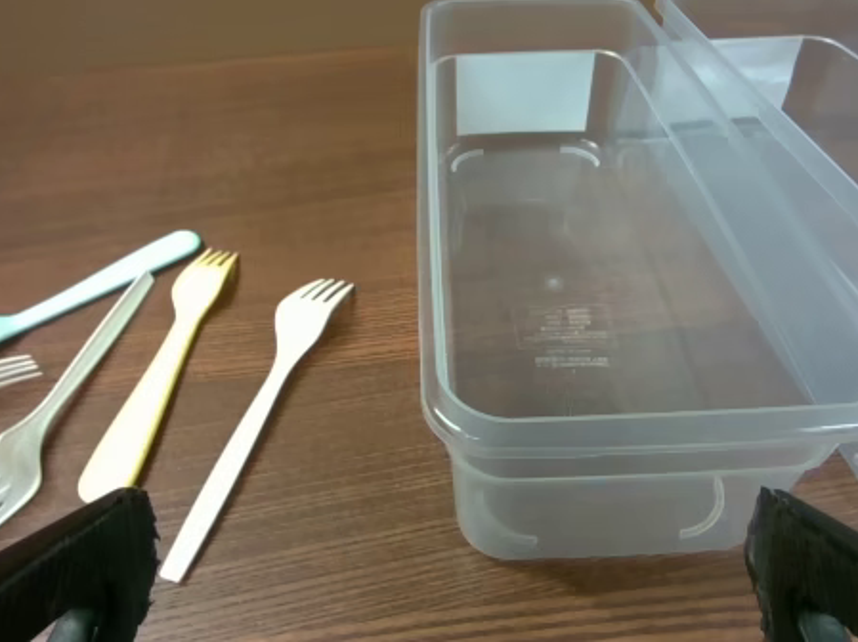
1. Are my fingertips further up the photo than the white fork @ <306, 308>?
No.
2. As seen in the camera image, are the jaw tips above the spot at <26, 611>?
Yes.
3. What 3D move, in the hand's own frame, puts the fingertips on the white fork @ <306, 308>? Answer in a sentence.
The TCP reaches the white fork @ <306, 308> after a tool-frame translation of 2.9 inches left, 2.6 inches down and 8.0 inches forward.
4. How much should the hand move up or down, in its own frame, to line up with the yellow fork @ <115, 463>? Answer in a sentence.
The gripper's vertical error to the yellow fork @ <115, 463>, expressed in its own frame, is 4.1 inches down.
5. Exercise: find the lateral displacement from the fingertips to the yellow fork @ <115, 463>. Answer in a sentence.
The left/right gap between the gripper fingers and the yellow fork @ <115, 463> measures 5.6 inches left.
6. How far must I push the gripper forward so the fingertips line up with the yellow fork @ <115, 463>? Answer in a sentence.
The along-axis distance from the fingertips to the yellow fork @ <115, 463> works out to 5.2 inches.
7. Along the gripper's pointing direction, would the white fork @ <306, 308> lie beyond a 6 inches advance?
yes
